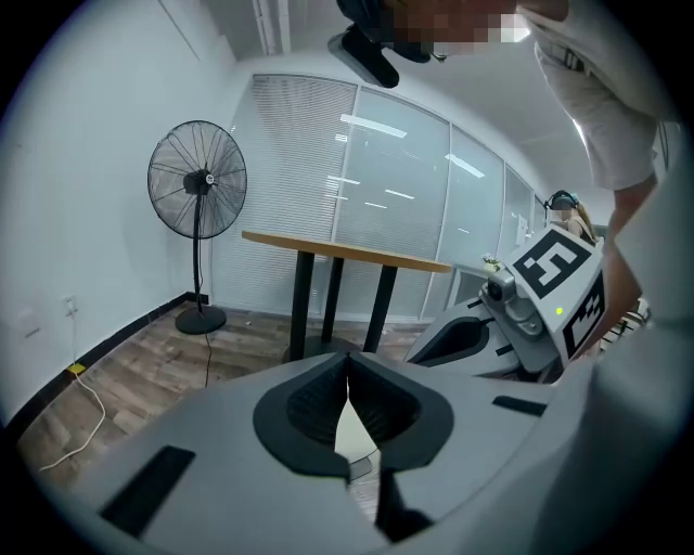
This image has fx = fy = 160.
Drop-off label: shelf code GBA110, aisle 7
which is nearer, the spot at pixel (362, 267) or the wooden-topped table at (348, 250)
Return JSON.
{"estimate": "wooden-topped table at (348, 250)"}
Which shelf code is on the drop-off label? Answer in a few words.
Shelf code GBA110
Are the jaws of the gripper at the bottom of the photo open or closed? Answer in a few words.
Closed, or nearly so
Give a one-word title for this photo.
Workspace
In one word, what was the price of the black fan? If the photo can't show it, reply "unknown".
Unknown
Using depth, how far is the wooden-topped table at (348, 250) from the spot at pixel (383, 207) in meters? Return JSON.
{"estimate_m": 1.3}
